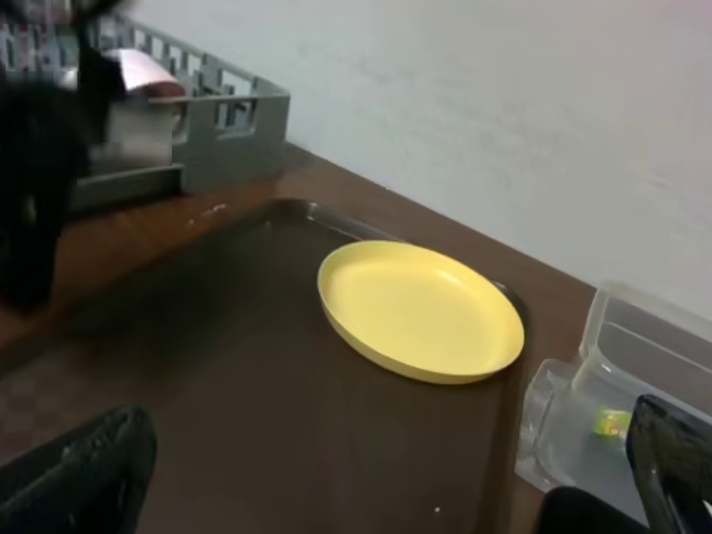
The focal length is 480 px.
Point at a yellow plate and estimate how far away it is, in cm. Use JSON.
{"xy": [420, 309], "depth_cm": 43.2}
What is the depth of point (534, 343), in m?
0.444
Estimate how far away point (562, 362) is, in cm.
42.8
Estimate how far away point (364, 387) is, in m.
0.337
